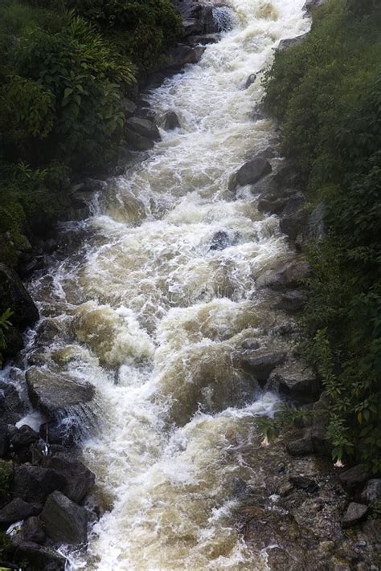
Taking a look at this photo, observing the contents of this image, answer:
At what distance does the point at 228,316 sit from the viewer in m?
12.6

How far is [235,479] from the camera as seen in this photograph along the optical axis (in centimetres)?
943

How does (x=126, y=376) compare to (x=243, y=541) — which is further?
(x=126, y=376)

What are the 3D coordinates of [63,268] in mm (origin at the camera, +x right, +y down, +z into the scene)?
(-3480, -464, 14680)

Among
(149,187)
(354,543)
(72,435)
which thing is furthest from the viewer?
(149,187)

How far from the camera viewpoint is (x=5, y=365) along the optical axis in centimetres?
1186

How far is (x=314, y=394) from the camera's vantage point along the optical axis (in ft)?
34.4

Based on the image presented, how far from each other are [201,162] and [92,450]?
10.8 metres

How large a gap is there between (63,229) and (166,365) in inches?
248

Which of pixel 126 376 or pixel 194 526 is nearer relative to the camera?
pixel 194 526

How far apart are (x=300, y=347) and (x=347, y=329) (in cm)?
106

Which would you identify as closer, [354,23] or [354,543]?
[354,543]

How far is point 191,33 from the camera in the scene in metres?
25.6

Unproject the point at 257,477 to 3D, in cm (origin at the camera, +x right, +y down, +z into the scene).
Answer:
(119, 340, 945)

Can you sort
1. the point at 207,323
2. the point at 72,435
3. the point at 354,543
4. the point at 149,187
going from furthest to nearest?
the point at 149,187, the point at 207,323, the point at 72,435, the point at 354,543

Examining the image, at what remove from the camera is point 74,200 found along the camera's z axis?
652 inches

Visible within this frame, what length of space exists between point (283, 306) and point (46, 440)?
5919 millimetres

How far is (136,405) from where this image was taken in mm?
11211

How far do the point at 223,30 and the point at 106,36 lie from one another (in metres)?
7.80

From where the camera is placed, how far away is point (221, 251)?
47.6 ft

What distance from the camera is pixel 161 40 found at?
22.4 metres

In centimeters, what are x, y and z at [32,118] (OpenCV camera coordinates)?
(-464, -491, 1570)

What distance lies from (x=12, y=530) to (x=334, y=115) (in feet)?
39.0
